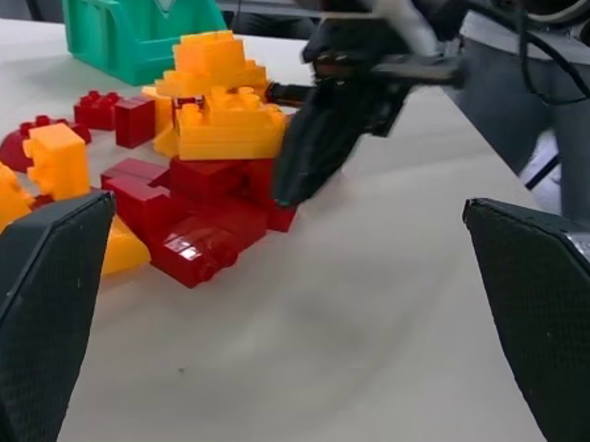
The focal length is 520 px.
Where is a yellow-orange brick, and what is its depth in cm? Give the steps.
Position in the image: (56, 151)
Edges: (32, 166), (86, 157)
Apparent span = √((86 - 32)² + (166 - 157)²) = 55 px
Physical span ≈ 2.6 cm
Distance = focal length · physical span / apparent span = 520 · 2.6 / 55 = 24.6 cm
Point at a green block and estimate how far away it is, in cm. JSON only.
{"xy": [126, 29], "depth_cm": 54.1}
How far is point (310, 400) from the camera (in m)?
0.194
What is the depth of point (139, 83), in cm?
56.8
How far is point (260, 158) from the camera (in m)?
0.277
